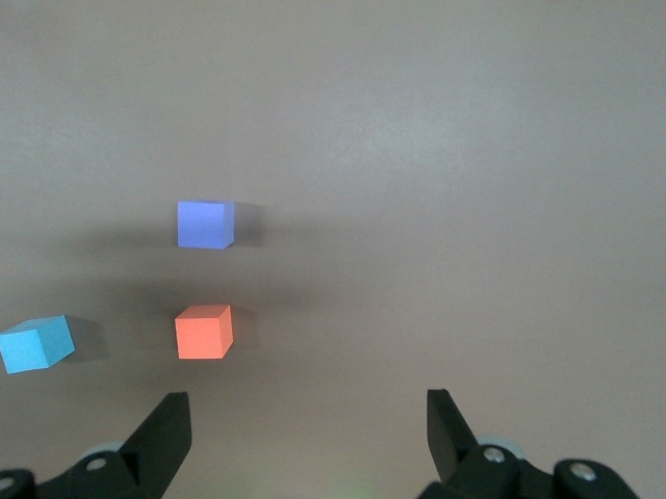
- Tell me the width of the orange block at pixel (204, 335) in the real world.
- 0.075 metres.
